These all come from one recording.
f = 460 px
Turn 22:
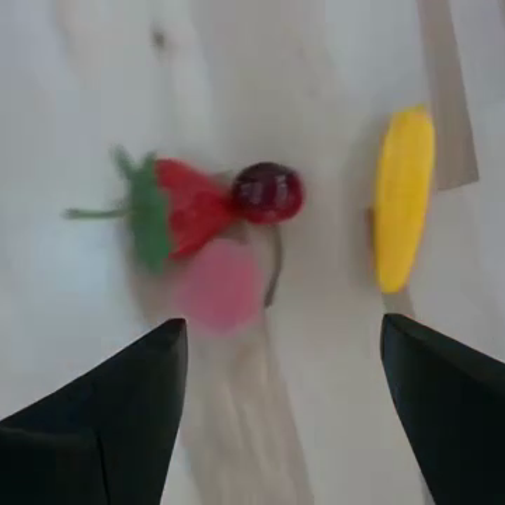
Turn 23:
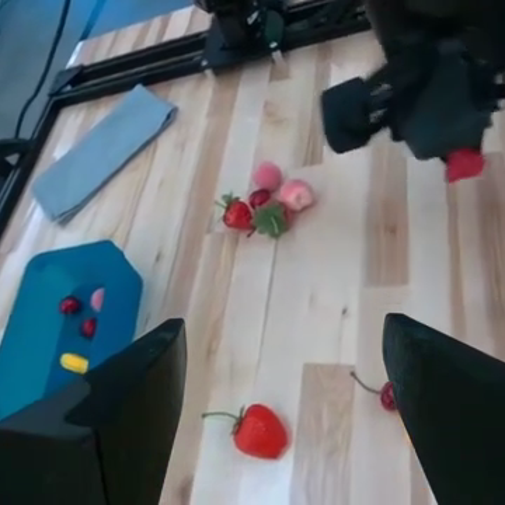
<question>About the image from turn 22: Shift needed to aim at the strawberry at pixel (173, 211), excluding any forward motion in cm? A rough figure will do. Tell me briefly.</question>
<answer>You'd go 3 centimetres to the left and 2 centimetres up.</answer>
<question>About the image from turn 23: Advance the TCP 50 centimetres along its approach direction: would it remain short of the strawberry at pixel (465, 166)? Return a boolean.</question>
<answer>False</answer>
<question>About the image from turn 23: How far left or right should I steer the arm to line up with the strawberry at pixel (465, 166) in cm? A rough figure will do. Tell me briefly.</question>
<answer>Something like 15 centimetres to the right.</answer>
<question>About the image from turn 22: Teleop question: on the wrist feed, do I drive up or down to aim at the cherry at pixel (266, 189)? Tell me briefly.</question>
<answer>Head up to aim at the cherry at pixel (266, 189).</answer>
